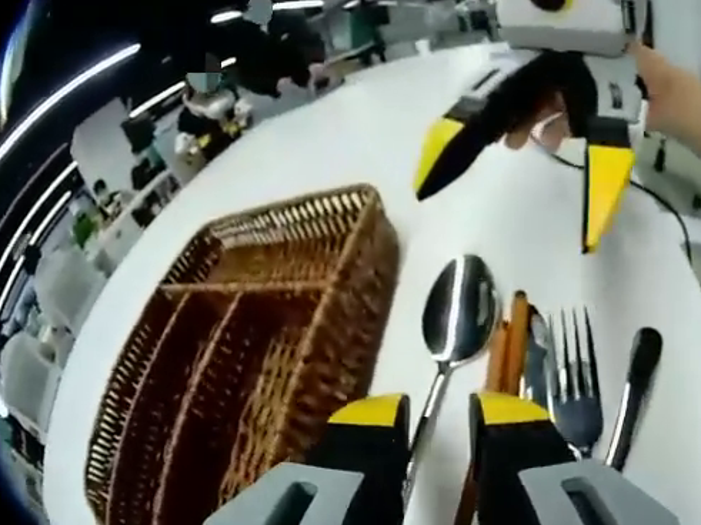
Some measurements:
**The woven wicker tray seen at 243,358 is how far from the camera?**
I'd estimate 20.3 cm.

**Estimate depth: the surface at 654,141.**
The depth is 18.5 cm.

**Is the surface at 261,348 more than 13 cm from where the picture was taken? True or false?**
True

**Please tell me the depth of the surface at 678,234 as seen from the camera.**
Its depth is about 11.7 cm.

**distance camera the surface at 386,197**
Around 29.7 cm.

